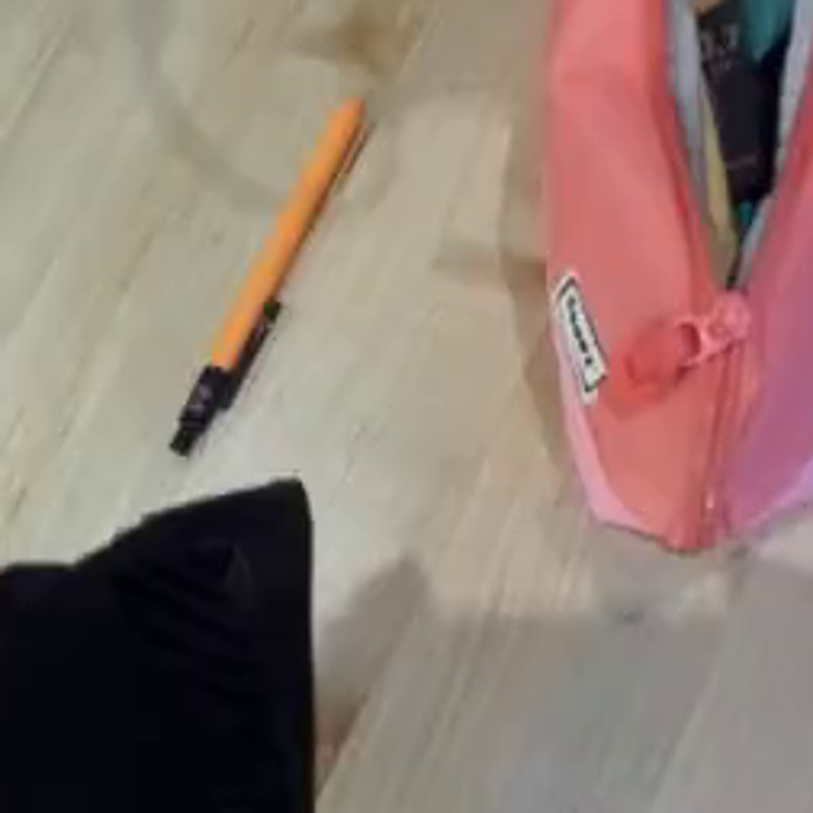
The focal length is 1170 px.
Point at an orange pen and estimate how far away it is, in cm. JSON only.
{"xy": [239, 339], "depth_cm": 41.4}
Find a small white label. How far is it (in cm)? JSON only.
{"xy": [583, 355], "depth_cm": 35.0}
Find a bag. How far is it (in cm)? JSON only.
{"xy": [705, 355], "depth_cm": 29.2}
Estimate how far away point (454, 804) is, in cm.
36.6
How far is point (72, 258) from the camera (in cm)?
44.7
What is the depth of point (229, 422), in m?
0.415
